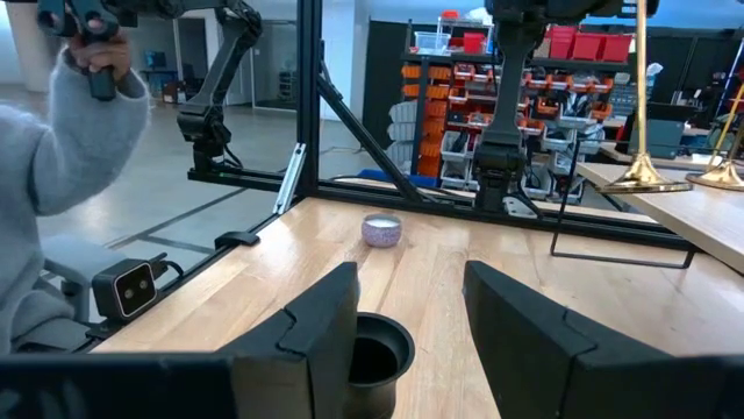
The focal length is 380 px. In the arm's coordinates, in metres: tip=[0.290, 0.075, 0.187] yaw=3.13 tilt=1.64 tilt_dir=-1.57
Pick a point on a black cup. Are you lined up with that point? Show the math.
Black cup: at (378, 347)
Where the gripper would land if lowered vertically: (403, 345)
Error right in the image ≈ -0.007 m
Error up in the image ≈ 0.006 m
Image right, in the arm's axes = (cos(yaw), sin(yaw)) = (cos(3.13), sin(3.13)) = (-1.000, 0.012)
Image up, in the arm's axes = (-sin(yaw), cos(yaw)) = (-0.012, -1.000)
Move = error right × image right + error up × image up = -0.007 × (-1.000, 0.012) + 0.006 × (-0.012, -1.000) = (0.007, -0.006) m
Goal = tip + move = (0.290, 0.075) + (0.007, -0.006) = (0.297, 0.069) m
Length of the move = √(0.007² + (-0.006)²) = 0.009 m
Lined up (within 0.02 m)? 0.009 < 0.02, so yes
